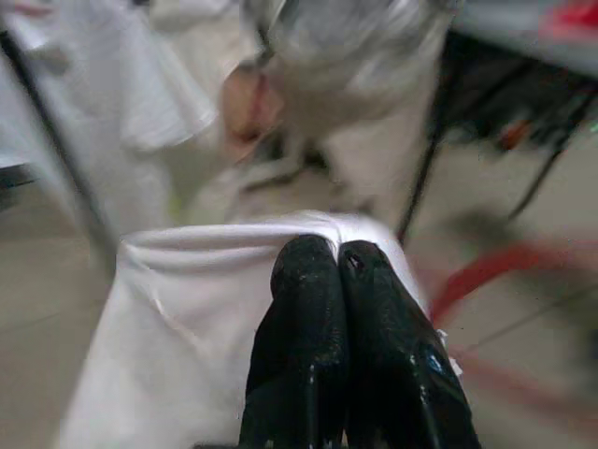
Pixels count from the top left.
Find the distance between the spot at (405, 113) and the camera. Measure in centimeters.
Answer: 80.2 cm
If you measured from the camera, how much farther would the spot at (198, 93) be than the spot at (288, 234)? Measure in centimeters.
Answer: 48.3 cm
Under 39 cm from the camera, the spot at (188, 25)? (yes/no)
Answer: No
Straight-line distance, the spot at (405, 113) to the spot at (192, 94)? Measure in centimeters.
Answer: 44.2 cm
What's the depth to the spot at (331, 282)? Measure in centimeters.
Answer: 7.2 cm
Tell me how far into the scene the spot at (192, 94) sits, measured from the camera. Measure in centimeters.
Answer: 59.1 cm
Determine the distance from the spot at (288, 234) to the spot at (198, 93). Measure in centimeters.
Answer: 54.8 cm
